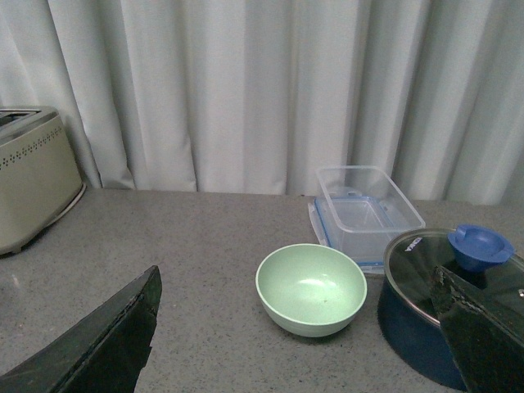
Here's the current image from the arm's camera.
The in-plane displacement between the gripper axis and the green bowl at x=312, y=286 amounts to 2.3 inches to the right and 10.0 inches down.
The remaining forward travel before the fingers are even with the blue bowl at x=481, y=249 is 7.1 inches.
For the fingers to line up with the blue bowl at x=481, y=249, the hand should shift 8.3 inches to the right.
Projected onto the approach axis, the distance from the fingertips to the green bowl at x=312, y=286 comes to 9.8 inches.
